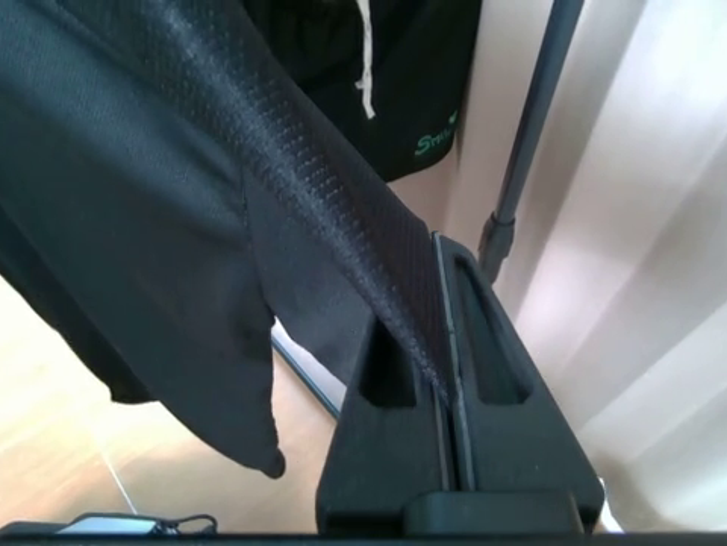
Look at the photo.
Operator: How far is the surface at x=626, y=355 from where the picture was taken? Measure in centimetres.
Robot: Around 76.7 cm
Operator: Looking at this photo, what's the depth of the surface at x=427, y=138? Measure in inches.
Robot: Around 29.8 in
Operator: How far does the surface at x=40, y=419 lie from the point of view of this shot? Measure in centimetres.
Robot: Around 113.2 cm
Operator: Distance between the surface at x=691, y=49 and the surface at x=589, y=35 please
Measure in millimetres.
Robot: Around 111 mm
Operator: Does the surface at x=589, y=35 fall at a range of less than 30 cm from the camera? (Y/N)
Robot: N
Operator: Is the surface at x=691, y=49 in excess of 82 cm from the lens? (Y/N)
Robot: N
